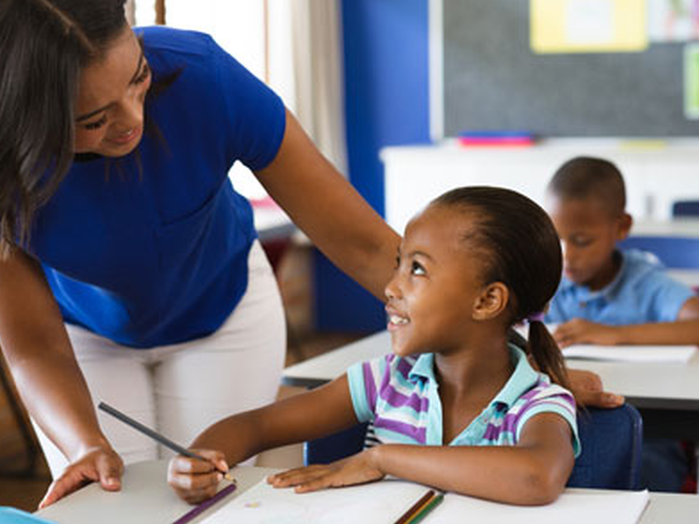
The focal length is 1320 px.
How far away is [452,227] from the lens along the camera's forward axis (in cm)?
149

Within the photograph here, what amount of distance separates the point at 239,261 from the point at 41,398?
0.43 meters

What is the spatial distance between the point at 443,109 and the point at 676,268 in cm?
281

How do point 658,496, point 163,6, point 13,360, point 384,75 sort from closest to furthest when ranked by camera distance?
point 658,496
point 13,360
point 163,6
point 384,75

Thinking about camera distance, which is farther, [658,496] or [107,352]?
[107,352]

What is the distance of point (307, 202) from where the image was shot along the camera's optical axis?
1636mm

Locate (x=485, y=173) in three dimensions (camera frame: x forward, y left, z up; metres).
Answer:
(5.82, -0.60, 0.39)

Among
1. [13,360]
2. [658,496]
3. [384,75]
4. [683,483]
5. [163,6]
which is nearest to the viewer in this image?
[658,496]

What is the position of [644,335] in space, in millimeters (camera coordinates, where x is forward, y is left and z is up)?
(2393, -532, -133)

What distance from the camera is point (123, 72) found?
50.0 inches

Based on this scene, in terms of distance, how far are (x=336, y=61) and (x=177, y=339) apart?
15.0 feet

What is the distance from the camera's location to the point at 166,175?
5.09ft

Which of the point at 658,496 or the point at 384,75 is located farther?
the point at 384,75

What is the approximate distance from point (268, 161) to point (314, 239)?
12 cm

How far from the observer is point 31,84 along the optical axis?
1219 millimetres

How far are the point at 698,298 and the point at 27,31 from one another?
5.38 ft

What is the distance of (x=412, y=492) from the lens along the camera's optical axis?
4.12 feet

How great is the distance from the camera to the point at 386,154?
596cm

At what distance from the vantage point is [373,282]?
165cm

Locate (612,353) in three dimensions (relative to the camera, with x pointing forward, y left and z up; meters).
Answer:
(2.32, -0.46, -0.16)

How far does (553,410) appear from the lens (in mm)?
1414

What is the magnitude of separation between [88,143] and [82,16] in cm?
13

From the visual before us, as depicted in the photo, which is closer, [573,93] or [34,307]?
[34,307]
